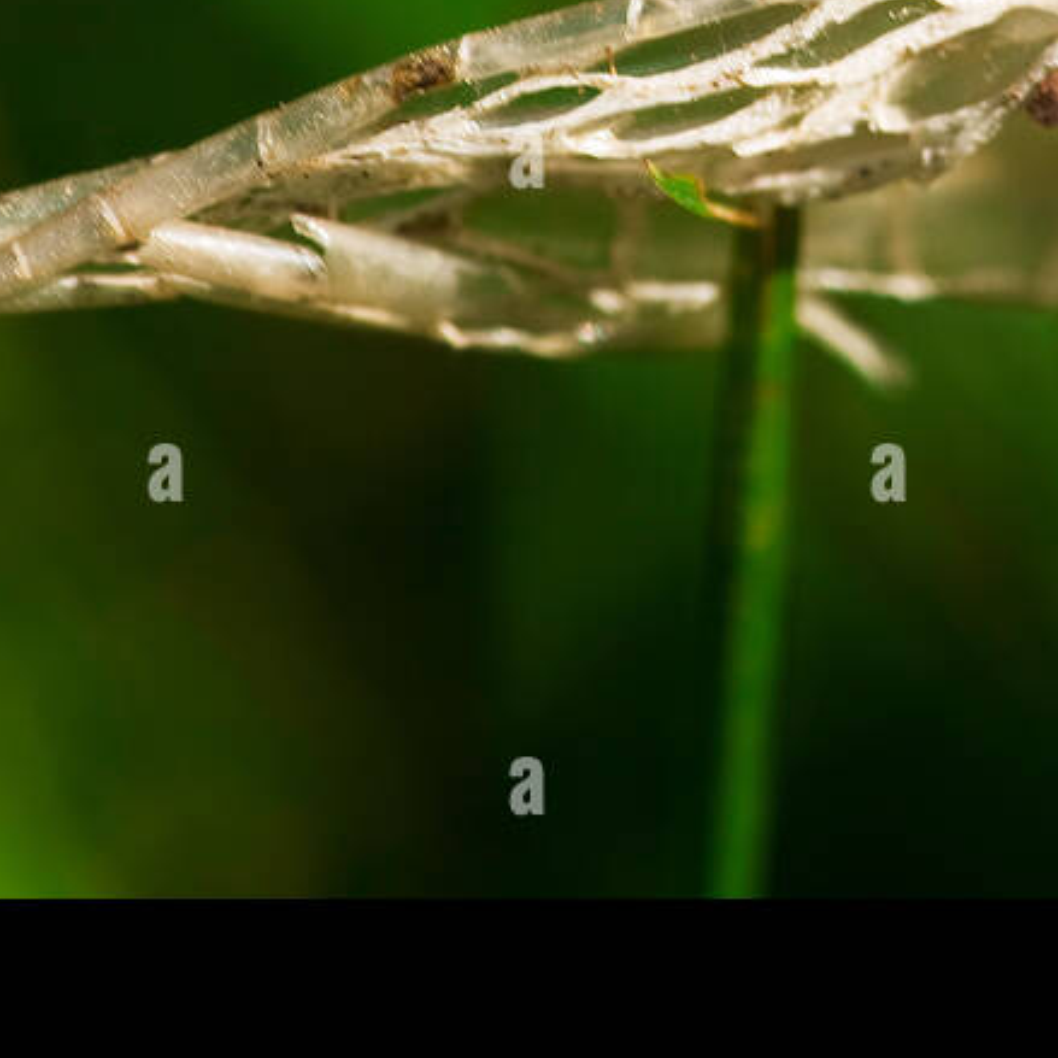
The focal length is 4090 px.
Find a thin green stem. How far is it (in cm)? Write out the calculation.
Location: (753, 548)
Edges: (738, 892), (777, 208)
Size in the image = √((777 - 738)² + (892 - 208)²) = 685 px
Real size ≈ 1.1 cm
Distance from the camera = focal length · real size / size in the image = 4090 · 1.1 / 685 = 6.6 cm
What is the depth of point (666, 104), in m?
0.058
